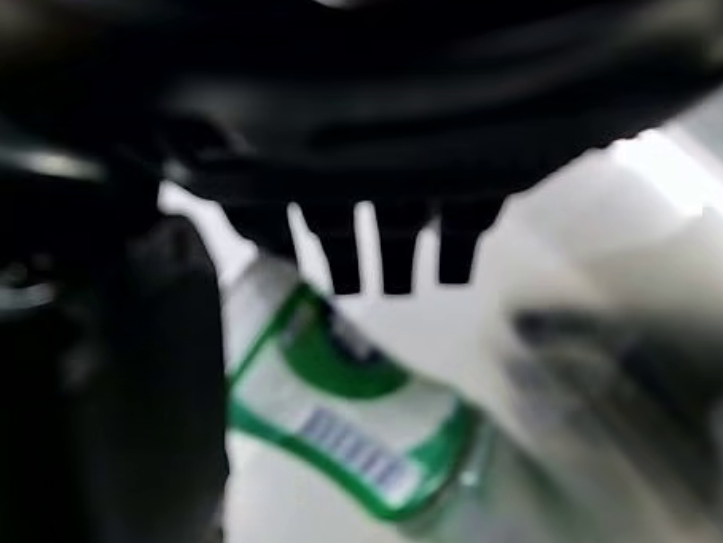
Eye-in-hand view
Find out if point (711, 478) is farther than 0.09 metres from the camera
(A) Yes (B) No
A
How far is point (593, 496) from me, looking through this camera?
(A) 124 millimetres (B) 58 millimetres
A
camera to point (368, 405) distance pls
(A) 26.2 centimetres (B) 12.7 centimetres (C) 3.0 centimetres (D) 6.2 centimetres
B
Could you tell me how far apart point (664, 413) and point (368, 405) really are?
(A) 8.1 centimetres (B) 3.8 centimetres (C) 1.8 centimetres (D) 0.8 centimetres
A
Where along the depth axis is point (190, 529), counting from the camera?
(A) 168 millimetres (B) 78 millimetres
B
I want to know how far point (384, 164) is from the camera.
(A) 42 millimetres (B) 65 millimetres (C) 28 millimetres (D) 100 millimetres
B
